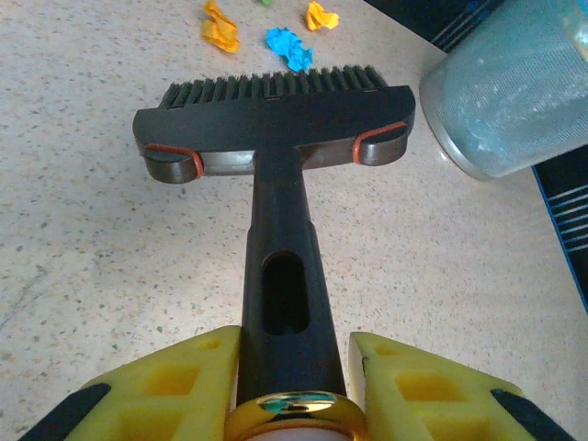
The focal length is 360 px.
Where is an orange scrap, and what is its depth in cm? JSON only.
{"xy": [220, 28], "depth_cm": 34.5}
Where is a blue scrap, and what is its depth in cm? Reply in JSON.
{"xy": [289, 46], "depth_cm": 39.4}
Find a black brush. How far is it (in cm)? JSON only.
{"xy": [276, 101], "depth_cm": 15.9}
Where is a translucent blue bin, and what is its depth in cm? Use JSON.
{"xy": [514, 92], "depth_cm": 45.3}
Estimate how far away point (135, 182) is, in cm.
26.1
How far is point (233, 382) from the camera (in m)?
0.08
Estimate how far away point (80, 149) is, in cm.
24.8
